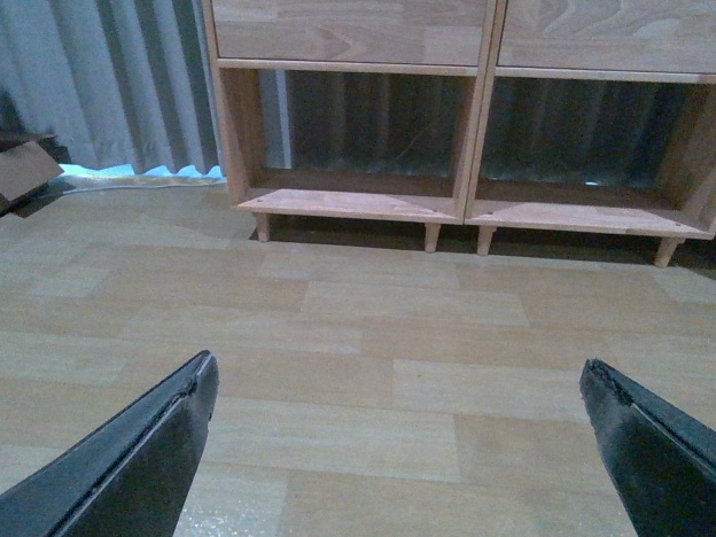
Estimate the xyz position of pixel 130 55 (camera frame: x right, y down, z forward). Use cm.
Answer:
(-71.9, -67.2, 144.4)

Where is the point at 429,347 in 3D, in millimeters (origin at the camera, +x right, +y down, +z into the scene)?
(139, 152, 885)

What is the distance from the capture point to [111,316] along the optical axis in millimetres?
946

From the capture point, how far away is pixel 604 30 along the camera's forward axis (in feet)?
2.978

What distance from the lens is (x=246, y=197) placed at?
4.168ft

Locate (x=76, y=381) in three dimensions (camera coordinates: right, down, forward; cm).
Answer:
(-48.9, 19.6, 78.6)

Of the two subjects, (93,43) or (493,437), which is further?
(93,43)

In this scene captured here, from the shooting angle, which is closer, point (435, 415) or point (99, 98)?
point (435, 415)

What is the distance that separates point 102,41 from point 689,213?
177.3cm

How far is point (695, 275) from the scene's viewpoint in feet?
3.669

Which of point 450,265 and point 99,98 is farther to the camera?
point 99,98

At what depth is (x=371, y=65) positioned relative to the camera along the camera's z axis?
981 millimetres

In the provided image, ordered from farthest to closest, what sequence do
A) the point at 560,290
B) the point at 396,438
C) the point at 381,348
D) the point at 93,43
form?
the point at 93,43 → the point at 560,290 → the point at 381,348 → the point at 396,438

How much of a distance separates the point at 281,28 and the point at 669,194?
1.132m

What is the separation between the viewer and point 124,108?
152.6 cm

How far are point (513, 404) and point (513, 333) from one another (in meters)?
0.191

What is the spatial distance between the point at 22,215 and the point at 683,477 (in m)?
1.693

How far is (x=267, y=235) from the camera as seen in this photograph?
125.1cm

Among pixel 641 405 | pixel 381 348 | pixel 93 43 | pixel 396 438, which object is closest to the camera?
pixel 641 405

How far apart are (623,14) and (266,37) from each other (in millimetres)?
714

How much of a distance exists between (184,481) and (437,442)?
0.676 m

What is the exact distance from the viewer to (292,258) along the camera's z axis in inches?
45.93

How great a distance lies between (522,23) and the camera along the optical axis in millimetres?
917
